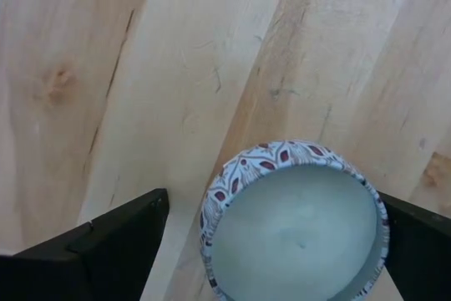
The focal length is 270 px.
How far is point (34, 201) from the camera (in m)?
0.103
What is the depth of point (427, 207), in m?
0.130
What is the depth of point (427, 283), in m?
0.074
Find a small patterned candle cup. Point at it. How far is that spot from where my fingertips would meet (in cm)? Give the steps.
Where the fingertips would meet: at (267, 200), depth: about 11.0 cm
Small patterned candle cup: at (294, 218), depth: about 9.1 cm
Ahead = object depth - fingertip depth = 9.1 - 11.0 = -1.9 cm
Right of the fingertips: about 0.8 cm
Down from the fingertips: about 0.3 cm
Total distance = sqrt(ahead^2 + right^2 + down^2) = sqrt((-1.9)^2 + 0.8^2 + 0.3^2) = 2.1 cm
